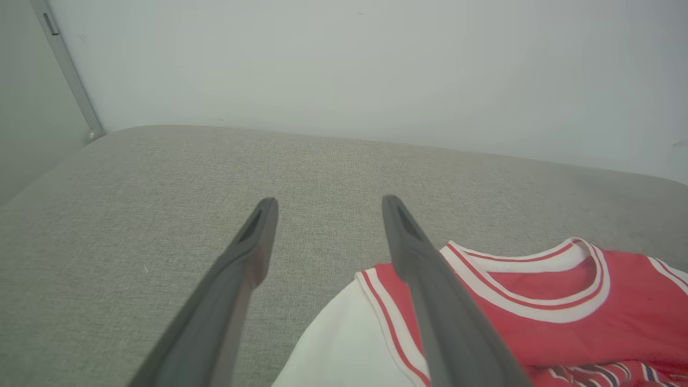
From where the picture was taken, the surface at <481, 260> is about 0.239 m away.
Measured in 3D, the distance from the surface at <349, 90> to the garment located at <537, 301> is 0.453 m.
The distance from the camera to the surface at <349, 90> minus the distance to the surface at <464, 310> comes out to 0.469 m.
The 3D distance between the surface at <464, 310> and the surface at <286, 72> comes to 0.531 m.
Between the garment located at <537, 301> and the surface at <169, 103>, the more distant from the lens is the surface at <169, 103>.
